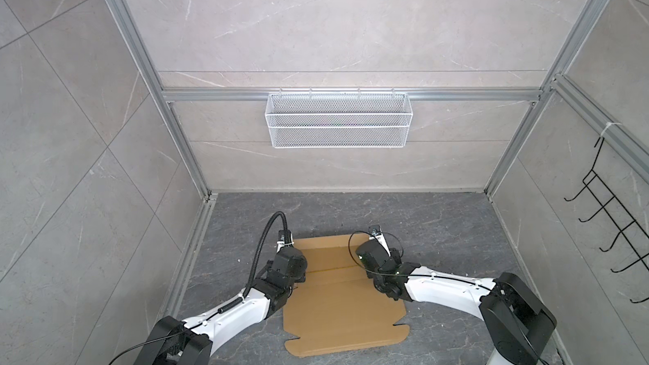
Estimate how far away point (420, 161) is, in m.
1.164
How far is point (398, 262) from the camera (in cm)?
82.7
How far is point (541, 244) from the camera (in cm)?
99.3
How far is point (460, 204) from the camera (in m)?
1.199
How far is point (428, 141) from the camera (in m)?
1.090
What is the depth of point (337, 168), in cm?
119.3
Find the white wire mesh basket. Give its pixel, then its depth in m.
(310, 119), 0.919 m
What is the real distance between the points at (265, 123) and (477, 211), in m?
0.859
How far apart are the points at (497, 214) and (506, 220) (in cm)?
4.5
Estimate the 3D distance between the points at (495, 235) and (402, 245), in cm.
35.4
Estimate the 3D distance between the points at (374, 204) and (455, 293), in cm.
68.4
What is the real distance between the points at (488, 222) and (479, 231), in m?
0.072
